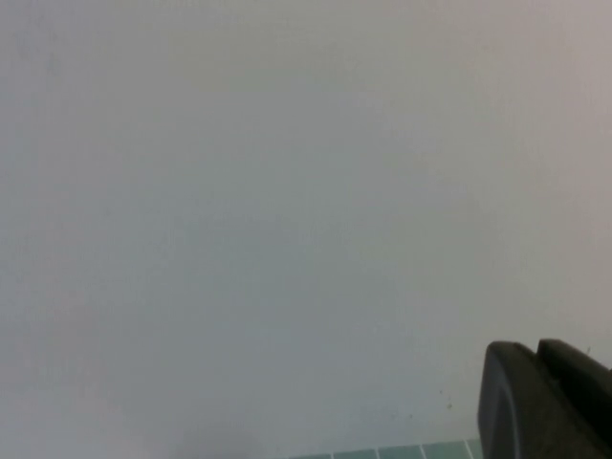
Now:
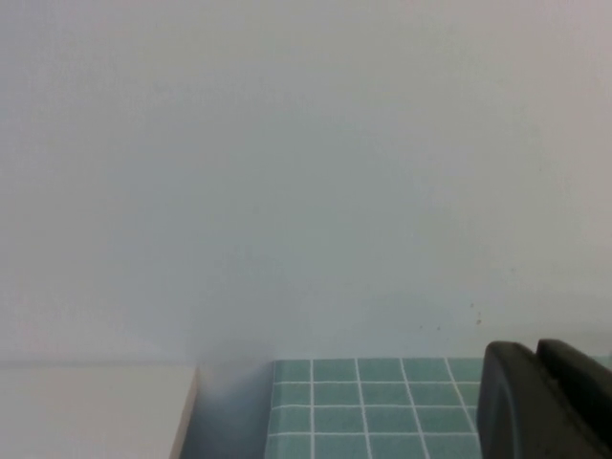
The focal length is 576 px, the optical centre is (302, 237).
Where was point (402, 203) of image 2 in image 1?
[361, 304]
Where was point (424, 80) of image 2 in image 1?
[370, 191]
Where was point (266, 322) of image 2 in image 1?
[238, 431]
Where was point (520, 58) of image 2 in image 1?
[460, 163]
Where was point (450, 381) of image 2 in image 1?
out of view
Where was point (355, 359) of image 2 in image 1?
[331, 456]
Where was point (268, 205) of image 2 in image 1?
[229, 318]
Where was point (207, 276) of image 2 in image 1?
[174, 392]
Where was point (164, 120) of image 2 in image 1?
[118, 248]
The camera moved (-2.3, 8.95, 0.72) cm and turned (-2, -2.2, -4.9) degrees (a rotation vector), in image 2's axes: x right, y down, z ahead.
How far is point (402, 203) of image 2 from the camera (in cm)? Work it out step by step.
In image 1: (361, 304)
Lens distortion: small
Without the rotation = (361, 304) rotated by (2, 2.2, 4.9) degrees = (378, 290)
Disparity in y = 290 - 203 = 87 px
Pixels from centre = 290 - 237 = 53 px
Depth = (focal length · move down - pixels from centre · move ahead) / disparity = (576 · 8.95 - 53 · 0.72) / 87 = (5155.2 - 38.16) / 87 = 5117.04 / 87 = 58.8 cm
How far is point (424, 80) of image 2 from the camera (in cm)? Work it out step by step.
In image 1: (370, 191)
Lens distortion: small
Without the rotation = (370, 191) rotated by (2, 2.2, 4.9) degrees = (397, 177)
Disparity in y = 177 - 80 = 97 px
Pixels from centre = 177 - 237 = -60 px
Depth = (focal length · move down - pixels from centre · move ahead) / disparity = (576 · 8.95 - (-60) · 0.72) / 97 = (5155.2 - (-43.2)) / 97 = 5198.4 / 97 = 53.6 cm
